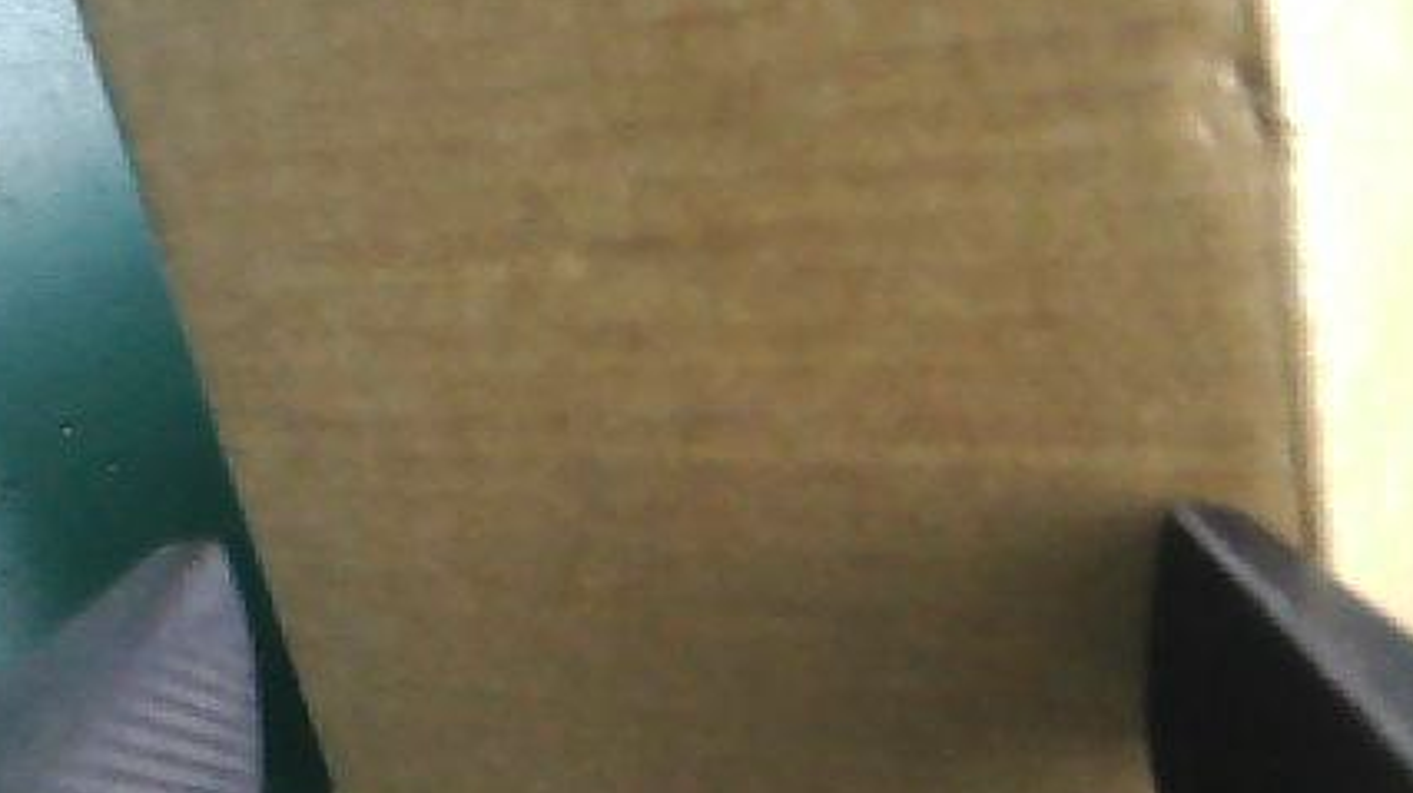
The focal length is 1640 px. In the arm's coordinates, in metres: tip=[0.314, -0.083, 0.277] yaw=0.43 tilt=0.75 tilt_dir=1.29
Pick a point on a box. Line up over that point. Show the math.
Box: pixel (751, 1)
Spot straight below the gripper: (509, 629)
Error right in the picture ≈ -0.001 m
Error up in the picture ≈ 0.047 m
Picture right, in the arm's axes = (cos(yaw), sin(yaw)) = (cos(0.43), sin(0.43)) = (0.909, 0.417)
Picture up, in the arm's axes = (-sin(yaw), cos(yaw)) = (-0.417, 0.909)
Move = error right · picture right + error up · picture up = -0.001 · (0.909, 0.417) + 0.047 · (-0.417, 0.909) = (-0.021, 0.042) m
New position = tip + move = (0.314, -0.083) + (-0.021, 0.042) = (0.293, -0.041) m
Length of the move = √((-0.021)² + 0.042²) = 0.047 m
Lined up before the move (within 0.02 m)? 0.047 ≥ 0.02, so no
